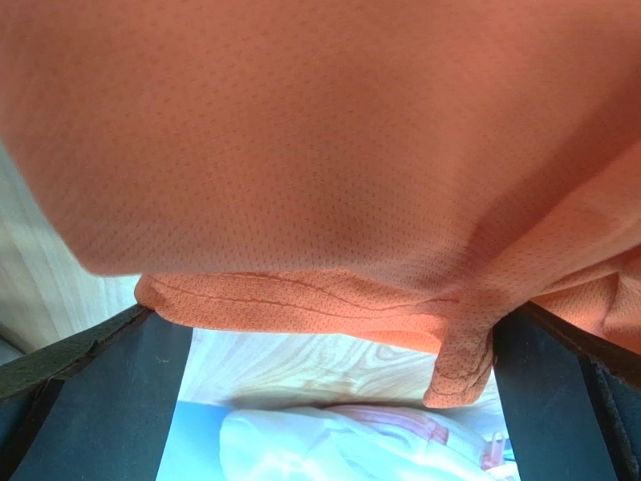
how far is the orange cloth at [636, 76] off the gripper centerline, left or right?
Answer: 5.3 cm to the right.
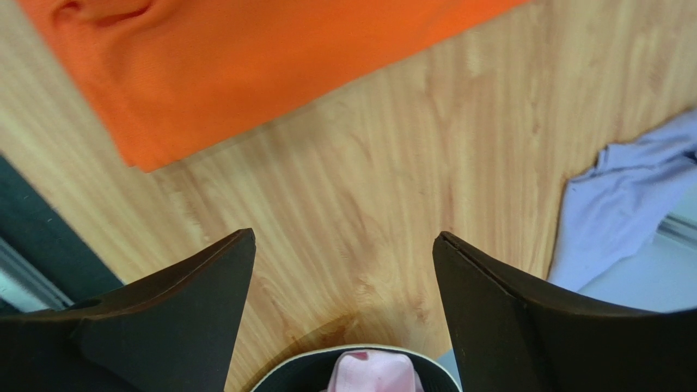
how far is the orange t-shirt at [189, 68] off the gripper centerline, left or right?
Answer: 8.1 cm to the left.
